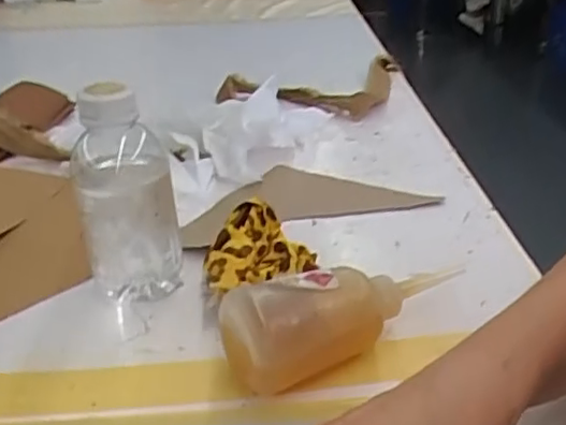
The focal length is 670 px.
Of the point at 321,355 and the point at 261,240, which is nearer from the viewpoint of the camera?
the point at 321,355

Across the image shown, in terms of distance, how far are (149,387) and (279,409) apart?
3.60 inches

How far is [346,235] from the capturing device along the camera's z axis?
22.92 inches

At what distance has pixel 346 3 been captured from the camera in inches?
61.97

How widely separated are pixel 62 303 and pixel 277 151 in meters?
0.286

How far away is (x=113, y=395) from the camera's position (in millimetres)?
419

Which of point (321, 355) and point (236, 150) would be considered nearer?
point (321, 355)

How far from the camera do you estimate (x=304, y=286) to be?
1.321ft

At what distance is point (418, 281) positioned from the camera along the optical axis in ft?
1.514

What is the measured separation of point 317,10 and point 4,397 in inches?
47.12

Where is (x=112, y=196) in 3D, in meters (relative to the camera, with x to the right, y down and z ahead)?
(-0.117, -0.011, 0.458)

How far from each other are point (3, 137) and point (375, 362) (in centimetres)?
53.6

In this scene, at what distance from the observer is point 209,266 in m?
0.484

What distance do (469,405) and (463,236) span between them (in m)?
0.310

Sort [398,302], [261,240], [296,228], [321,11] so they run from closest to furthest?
[398,302], [261,240], [296,228], [321,11]

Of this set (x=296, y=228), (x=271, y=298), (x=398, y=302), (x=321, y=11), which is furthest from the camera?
(x=321, y=11)

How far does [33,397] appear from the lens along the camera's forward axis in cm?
41.9

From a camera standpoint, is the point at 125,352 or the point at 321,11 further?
the point at 321,11

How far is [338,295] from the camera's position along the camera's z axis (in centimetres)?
40.8

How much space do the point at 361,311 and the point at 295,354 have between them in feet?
0.169

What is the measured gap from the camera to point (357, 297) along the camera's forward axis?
418 mm

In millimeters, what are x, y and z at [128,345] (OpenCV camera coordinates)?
(-108, 92, 464)

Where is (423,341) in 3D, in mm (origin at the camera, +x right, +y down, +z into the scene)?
(94, 87, 445)
